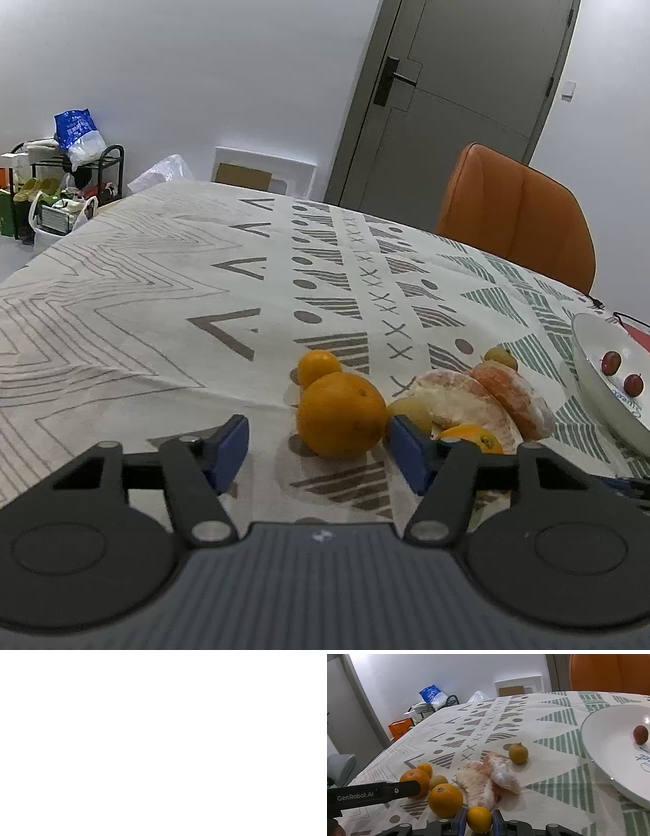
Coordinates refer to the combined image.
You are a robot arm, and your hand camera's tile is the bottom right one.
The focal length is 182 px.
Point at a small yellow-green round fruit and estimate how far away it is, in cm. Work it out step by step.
Position in the image: (517, 754)
Edge pixels: (518, 743), (518, 764)
Apparent size = 764 - 743 = 21 px
Actual size ~ 2.7 cm
Depth = focal length * actual size / apparent size = 182 * 2.7 / 21 = 23.4 cm
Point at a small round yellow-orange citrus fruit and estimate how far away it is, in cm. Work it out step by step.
Position in the image: (479, 819)
Edge pixels: (479, 806), (480, 834)
Apparent size = sqrt((480 - 479)**2 + (834 - 806)**2) = 28 px
Actual size ~ 2.0 cm
Depth = focal length * actual size / apparent size = 182 * 2.0 / 28 = 13.0 cm
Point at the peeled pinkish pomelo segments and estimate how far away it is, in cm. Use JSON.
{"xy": [487, 779], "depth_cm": 19.6}
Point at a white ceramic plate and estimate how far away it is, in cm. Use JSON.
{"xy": [604, 745], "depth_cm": 18.3}
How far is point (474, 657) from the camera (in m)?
1.452
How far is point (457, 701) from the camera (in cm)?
180.6
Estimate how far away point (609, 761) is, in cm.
16.8
